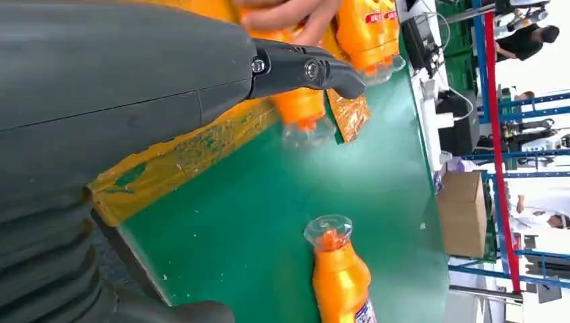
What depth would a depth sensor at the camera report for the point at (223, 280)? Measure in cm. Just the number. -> 26.8
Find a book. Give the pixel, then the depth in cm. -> No book in view.
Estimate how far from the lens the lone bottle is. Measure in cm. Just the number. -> 34.8
